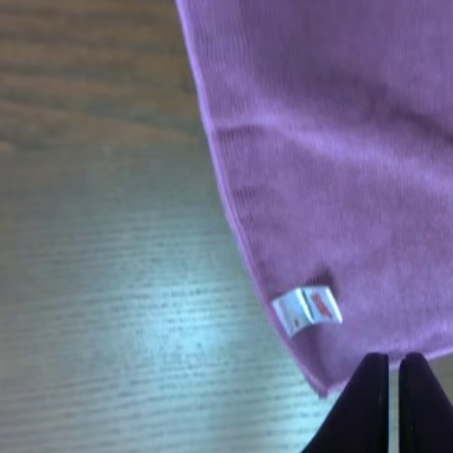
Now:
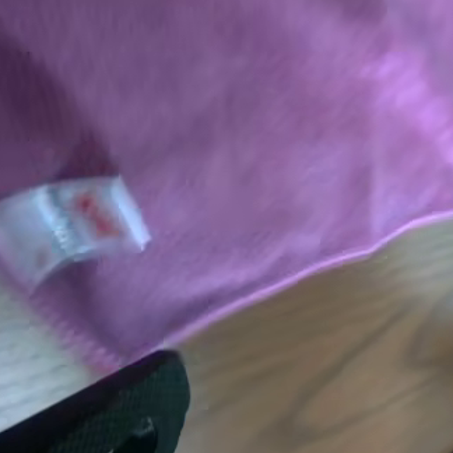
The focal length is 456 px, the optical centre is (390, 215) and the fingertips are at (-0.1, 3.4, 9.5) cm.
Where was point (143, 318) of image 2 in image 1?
[343, 361]
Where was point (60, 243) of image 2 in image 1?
[305, 316]
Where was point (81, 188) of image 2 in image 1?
[313, 290]
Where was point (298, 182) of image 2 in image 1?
[443, 287]
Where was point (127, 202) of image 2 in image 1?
[333, 299]
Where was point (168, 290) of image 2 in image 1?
[358, 347]
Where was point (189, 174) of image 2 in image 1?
[370, 282]
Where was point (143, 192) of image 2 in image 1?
[345, 291]
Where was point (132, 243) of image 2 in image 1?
[336, 320]
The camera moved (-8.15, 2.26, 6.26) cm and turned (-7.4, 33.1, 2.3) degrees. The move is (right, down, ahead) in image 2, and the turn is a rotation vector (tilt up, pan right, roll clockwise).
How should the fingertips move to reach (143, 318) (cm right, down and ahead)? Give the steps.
Same point in image 1: (343, 361)
Lens distortion: small
Without the rotation = (343, 361) rotated by (7.4, -33.1, -2.3) degrees = (37, 335)
Disparity in x = 37 - 143 = -106 px
Pixels from centre = 37 - 390 = -353 px
Depth = (focal length * move right - pixels from centre * move ahead) / disparity = (456 * (-8.15) - (-353) * 6.26) / (-106) = (-3716.4 - (-2209.78)) / (-106) = -1506.62 / (-106) = 14.2 cm
Right of the camera = (x - centre x) * depth / focal length = (143 - 390) * 14.2 / 456 = -7.7 cm
Down from the camera = (y - centre y) * depth / focal length = (318 - 215) * 14.2 / 456 = 3.2 cm
From the fingertips = (right, down, depth) - fingertips = (-7.7, 3.2, 14.2) - (-0.1, 3.4, 9.5) = (-7.6, -0.2, 4.7) cm
Between the fingers? no
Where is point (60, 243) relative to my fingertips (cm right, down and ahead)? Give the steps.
Same point in image 1: (305, 316)
Lens distortion: small
Without the rotation = (305, 316) rotated by (7.4, -33.1, -2.3) degrees = (-33, 289)
Disparity in x = -33 - 60 = -93 px
Pixels from centre = -33 - 390 = -423 px
Depth = (focal length * move right - pixels from centre * move ahead) / disparity = (456 * (-8.15) - (-423) * 6.26) / (-93) = (-3716.4 - (-2647.98)) / (-93) = -1068.42 / (-93) = 11.5 cm
Right of the camera = (x - centre x) * depth / focal length = (60 - 390) * 11.5 / 456 = -8.3 cm
Down from the camera = (y - centre y) * depth / focal length = (243 - 215) * 11.5 / 456 = 0.7 cm
From the fingertips = (right, down, depth) - fingertips = (-8.3, 0.7, 11.5) - (-0.1, 3.4, 9.5) = (-8.2, -2.7, 2.0) cm
Between the fingers? no
